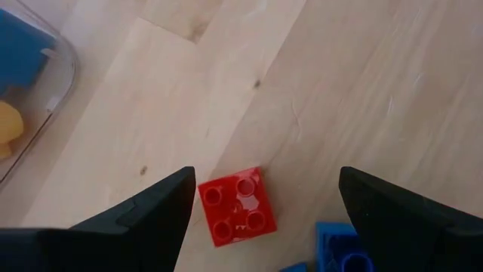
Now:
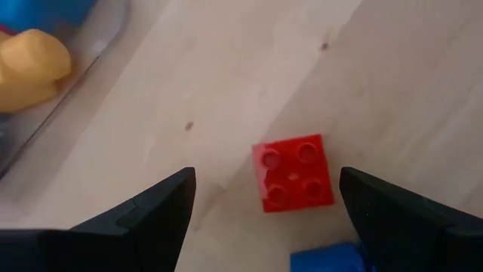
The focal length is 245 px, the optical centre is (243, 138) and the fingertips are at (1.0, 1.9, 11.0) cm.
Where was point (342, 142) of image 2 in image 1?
[282, 170]
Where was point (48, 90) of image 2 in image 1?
[1, 152]
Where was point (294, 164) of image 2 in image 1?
[237, 198]
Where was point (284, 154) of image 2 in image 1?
[227, 189]
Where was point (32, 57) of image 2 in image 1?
out of view
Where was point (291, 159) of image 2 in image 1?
[234, 193]
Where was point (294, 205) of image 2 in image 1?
[240, 237]
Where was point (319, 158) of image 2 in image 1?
[259, 190]
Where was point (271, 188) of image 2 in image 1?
[216, 224]
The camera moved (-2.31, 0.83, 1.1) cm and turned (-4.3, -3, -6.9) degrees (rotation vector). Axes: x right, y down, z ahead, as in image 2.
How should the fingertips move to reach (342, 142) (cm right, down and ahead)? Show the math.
Match in image 1: (282, 170)
Lens distortion: small
Corrected for the turn = (282, 170) rotated by (4.3, 3, 6.9) degrees = (292, 157)
Disparity in x = 292 - 342 = -50 px
Pixels from centre = 292 - 243 = 49 px
Depth = (focal length * move right - pixels from centre * move ahead) / disparity = (245 * (-2.31) - 49 * 1.1) / (-50) = (-565.95 - 53.9) / (-50) = -619.85 / (-50) = 12.4 cm
Right of the camera = (x - centre x) * depth / focal length = (342 - 243) * 12.4 / 245 = 5.0 cm
Down from the camera = (y - centre y) * depth / focal length = (142 - 138) * 12.4 / 245 = 0.2 cm
From the fingertips = (right, down, depth) - fingertips = (5.0, 0.2, 12.4) - (1.0, 1.9, 11.0) = (4.0, -1.7, 1.4) cm
Between the fingers? no
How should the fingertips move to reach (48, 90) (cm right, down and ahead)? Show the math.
Match in image 1: (1, 152)
Lens distortion: small
Corrected for the turn = (1, 152) rotated by (4.3, 3, 6.9) degrees = (26, 106)
Disparity in x = 26 - 48 = -22 px
Pixels from centre = 26 - 243 = -217 px
Depth = (focal length * move right - pixels from centre * move ahead) / disparity = (245 * (-2.31) - (-217) * 1.1) / (-22) = (-565.95 - (-238.7)) / (-22) = -327.25 / (-22) = 14.9 cm
Right of the camera ≈ -12.0 cm
Down from the camera ≈ -3.0 cm
From the fingertips = (right, down, depth) - fingertips = (-12.0, -3.0, 14.9) - (1.0, 1.9, 11.0) = (-13.0, -4.9, 3.9) cm
Between the fingers? no
